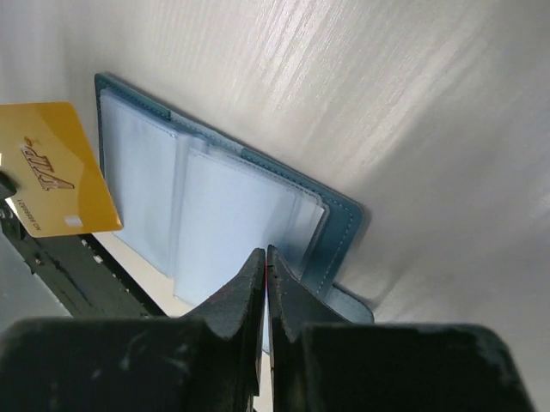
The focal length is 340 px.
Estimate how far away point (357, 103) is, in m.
0.113
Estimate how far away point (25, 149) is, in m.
0.165
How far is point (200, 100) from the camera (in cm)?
15.0
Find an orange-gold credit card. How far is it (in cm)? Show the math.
Location: (62, 197)
Edges: (15, 185), (92, 153)
Apparent size = sqrt((92 - 15)**2 + (185 - 153)**2) = 83 px
Physical size ~ 4.5 cm
Distance from the camera = focal length * physical size / apparent size = 340 * 4.5 / 83 = 18.4 cm
